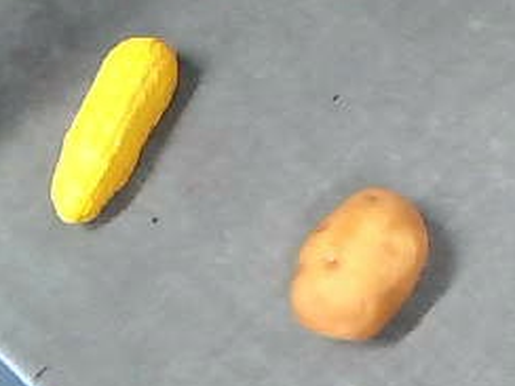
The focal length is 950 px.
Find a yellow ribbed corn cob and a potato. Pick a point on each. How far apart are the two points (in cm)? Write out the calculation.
Yellow ribbed corn cob: pixel (134, 87), depth ≈ 58.2 cm
Potato: pixel (364, 258), depth ≈ 49.0 cm
Difference across the image ≈ 17.3 cm
Depth difference = 58.2 - 49.0 = 9.2 cm
Distance = √(difference across the image² + depth difference²) = √(17.3² + 9.2²) = 19.6 cm
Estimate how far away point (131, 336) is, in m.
0.544
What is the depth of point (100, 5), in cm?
67.0
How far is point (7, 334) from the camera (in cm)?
55.4
